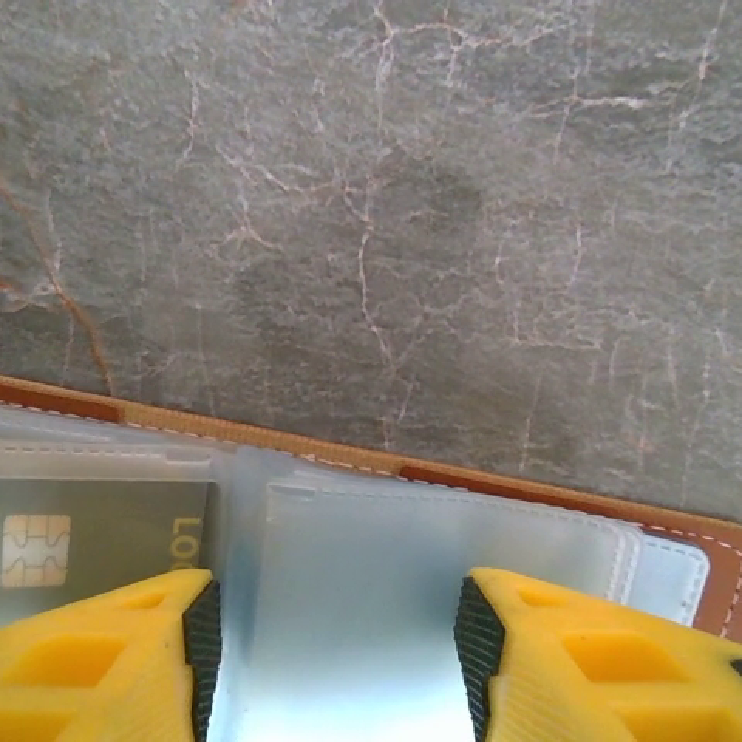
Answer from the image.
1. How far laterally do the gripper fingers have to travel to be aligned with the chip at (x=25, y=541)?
Left by 0.046 meters
